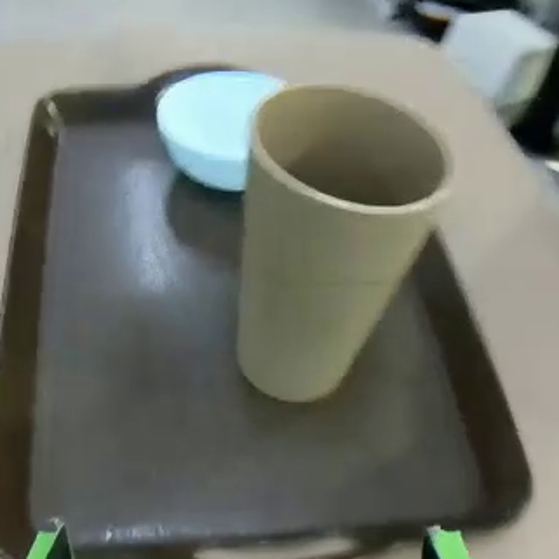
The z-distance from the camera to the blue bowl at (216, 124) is 44 cm.
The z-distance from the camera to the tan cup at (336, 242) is 24 cm.
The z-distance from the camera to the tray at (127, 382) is 36 cm.
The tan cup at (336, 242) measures 7 cm across.
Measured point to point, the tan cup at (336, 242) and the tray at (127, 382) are 17 cm apart.
